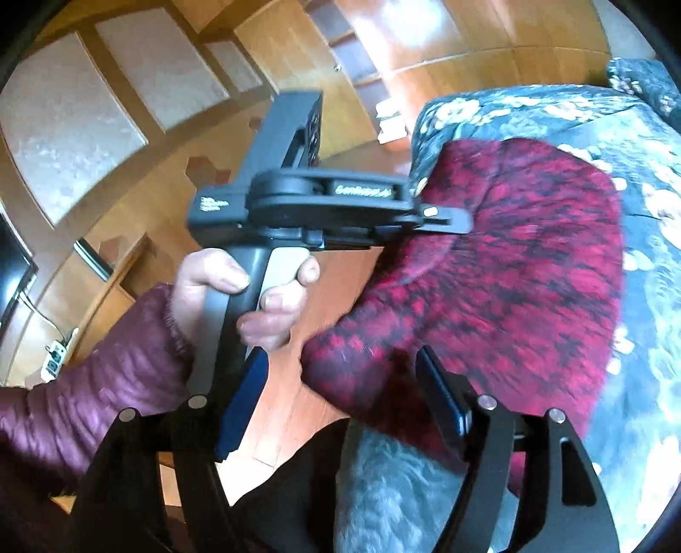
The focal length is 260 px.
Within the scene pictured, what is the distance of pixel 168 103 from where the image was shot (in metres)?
1.233

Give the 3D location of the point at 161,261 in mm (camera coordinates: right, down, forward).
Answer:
(-1047, -137, 1270)

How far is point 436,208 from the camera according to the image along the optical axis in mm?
155

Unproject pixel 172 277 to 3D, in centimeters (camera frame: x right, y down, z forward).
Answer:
(-99.6, -4.3, 132.1)

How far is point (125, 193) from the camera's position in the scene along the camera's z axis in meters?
1.065

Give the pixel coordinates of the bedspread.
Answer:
(647, 297)

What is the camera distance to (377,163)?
2102 millimetres

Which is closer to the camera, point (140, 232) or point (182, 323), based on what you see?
point (182, 323)

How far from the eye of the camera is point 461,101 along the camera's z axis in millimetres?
669

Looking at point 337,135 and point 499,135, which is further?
point 337,135

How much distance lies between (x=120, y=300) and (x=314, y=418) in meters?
0.878

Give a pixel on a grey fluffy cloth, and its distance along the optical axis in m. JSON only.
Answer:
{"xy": [390, 490], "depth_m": 0.162}

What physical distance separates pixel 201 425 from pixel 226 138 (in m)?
2.229

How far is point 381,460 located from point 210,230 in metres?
0.216

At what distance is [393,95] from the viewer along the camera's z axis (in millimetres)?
1612

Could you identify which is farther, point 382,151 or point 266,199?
point 382,151

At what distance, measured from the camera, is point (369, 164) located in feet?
7.019

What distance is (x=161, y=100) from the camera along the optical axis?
1.180 meters

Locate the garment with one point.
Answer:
[510, 272]

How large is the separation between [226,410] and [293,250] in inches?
3.88
